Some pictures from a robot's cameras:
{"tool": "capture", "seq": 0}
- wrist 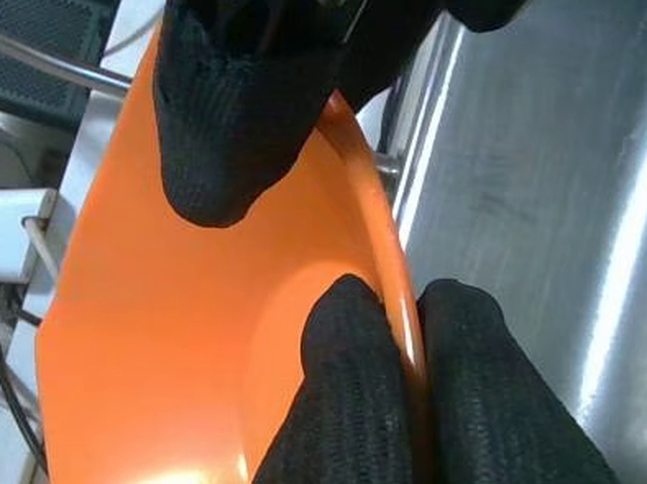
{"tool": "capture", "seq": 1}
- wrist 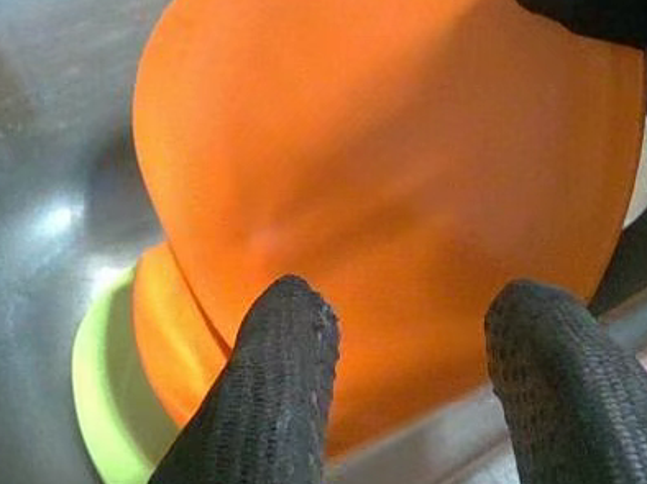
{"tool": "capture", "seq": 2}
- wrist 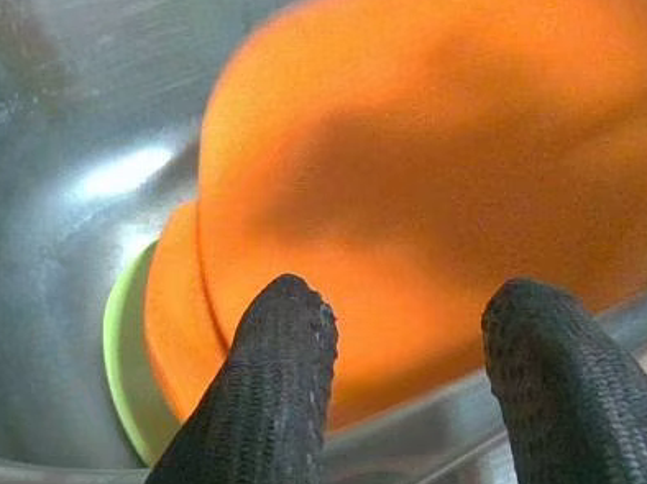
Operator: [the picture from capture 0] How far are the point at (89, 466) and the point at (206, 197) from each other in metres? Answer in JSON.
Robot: {"estimate_m": 0.157}
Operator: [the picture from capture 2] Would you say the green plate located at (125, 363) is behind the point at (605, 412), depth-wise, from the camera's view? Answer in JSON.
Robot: {"estimate": true}
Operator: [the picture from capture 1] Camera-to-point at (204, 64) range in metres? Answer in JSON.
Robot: {"estimate_m": 0.304}
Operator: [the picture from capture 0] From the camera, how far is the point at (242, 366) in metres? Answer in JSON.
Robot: {"estimate_m": 0.223}
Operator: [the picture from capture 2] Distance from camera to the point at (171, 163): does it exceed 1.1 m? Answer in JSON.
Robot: {"estimate": false}
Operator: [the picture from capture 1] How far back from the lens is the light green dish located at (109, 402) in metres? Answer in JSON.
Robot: {"estimate_m": 0.322}
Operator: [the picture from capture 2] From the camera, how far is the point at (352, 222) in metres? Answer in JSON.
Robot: {"estimate_m": 0.263}
